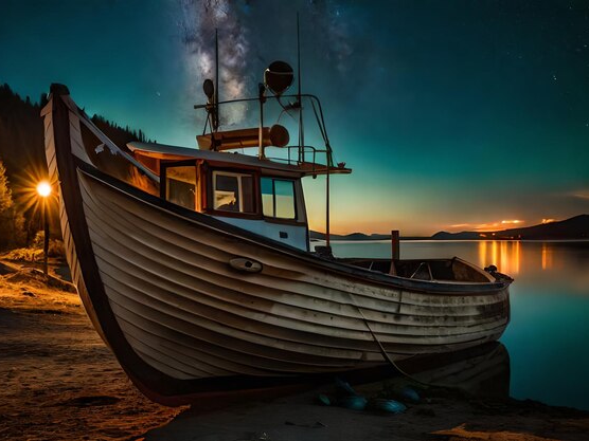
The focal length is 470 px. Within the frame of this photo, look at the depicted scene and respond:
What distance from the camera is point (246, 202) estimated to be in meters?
7.41

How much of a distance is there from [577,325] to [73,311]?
24.0 meters

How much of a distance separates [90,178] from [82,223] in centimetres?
50

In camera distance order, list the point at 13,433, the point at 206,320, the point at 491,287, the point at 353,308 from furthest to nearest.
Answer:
the point at 491,287
the point at 353,308
the point at 206,320
the point at 13,433

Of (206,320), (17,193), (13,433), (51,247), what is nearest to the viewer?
(13,433)

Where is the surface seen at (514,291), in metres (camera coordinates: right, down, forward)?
(18.63, 6.02, 40.41)

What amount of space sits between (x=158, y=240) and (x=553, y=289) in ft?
141

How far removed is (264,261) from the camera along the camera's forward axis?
234 inches

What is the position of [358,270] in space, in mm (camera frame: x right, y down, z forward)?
(929, 723, 6884)

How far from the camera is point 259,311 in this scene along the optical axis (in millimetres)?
6065

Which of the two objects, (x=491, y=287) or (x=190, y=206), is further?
(x=491, y=287)

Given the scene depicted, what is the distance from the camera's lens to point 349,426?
5.96 meters

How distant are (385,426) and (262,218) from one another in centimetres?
346

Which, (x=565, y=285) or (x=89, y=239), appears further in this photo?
(x=565, y=285)

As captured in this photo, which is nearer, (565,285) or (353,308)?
(353,308)

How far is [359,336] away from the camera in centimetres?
722

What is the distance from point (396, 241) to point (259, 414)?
9783 mm

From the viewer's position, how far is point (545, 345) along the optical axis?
19.9 meters

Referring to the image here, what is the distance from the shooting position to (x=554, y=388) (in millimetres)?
13491

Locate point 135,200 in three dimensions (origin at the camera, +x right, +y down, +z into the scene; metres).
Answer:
(-1.75, -0.22, 5.18)

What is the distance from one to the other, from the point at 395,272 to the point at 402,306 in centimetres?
535

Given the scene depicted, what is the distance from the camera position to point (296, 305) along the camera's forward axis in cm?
631

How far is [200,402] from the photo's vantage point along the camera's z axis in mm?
6276
